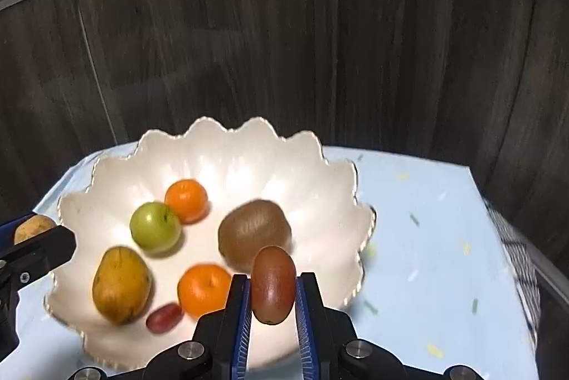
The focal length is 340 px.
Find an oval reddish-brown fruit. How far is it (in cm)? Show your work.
Position in the image: (274, 289)
Endpoints: (273, 246), (273, 325)
Size in the image = 325 - 246 = 79 px
Real size ≈ 2.9 cm
Depth = focal length × real size / size in the image = 340 × 2.9 / 79 = 12.5 cm
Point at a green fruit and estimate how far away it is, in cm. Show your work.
Position in the image: (154, 228)
Endpoints: (138, 208), (172, 249)
Size in the image = √((172 - 138)² + (249 - 208)²) = 53 px
Real size ≈ 4.9 cm
Depth = focal length × real size / size in the image = 340 × 4.9 / 53 = 31.4 cm
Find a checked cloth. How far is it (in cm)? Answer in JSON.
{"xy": [518, 273], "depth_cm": 26.5}
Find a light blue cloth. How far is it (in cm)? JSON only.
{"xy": [434, 211], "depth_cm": 33.5}
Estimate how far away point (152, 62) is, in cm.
50.2
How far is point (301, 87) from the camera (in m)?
0.649
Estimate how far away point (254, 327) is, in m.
0.252
